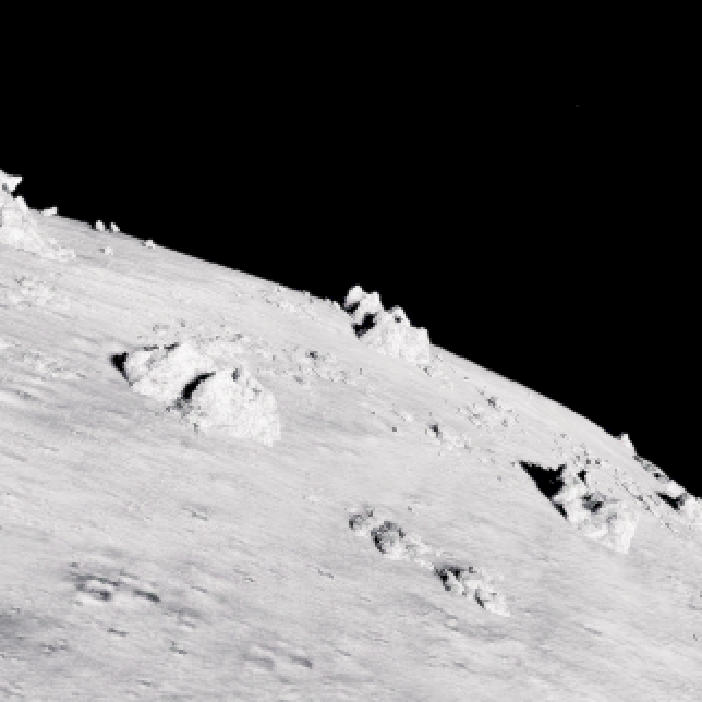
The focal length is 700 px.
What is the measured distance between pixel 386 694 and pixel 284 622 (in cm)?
326

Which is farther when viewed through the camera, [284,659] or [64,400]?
[64,400]

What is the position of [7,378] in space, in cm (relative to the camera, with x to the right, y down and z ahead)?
(-1225, 105, 2636)

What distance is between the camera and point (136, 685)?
14.2 metres

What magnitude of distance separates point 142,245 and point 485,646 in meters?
43.1

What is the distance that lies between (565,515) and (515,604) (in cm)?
1539

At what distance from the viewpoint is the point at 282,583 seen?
20.7 m

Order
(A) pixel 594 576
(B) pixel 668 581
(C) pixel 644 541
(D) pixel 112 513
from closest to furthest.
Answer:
(D) pixel 112 513 < (A) pixel 594 576 < (B) pixel 668 581 < (C) pixel 644 541

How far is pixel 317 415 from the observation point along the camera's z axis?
122ft

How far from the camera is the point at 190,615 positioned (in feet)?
56.6

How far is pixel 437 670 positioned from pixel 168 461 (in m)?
11.6

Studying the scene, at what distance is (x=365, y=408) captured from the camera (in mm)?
41910

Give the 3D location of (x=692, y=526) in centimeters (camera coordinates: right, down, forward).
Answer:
(3190, 1650, 6225)

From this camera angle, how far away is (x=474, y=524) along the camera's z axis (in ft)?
108

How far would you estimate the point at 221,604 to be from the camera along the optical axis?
1825 cm

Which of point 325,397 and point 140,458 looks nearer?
point 140,458

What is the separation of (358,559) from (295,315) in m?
31.6

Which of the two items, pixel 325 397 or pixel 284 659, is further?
pixel 325 397

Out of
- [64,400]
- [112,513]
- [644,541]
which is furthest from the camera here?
[644,541]

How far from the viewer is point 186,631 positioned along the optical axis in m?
16.6

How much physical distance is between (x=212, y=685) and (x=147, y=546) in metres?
5.37

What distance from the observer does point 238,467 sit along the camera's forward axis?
89.6 feet

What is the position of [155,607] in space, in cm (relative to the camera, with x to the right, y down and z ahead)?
(-456, 614, 1699)
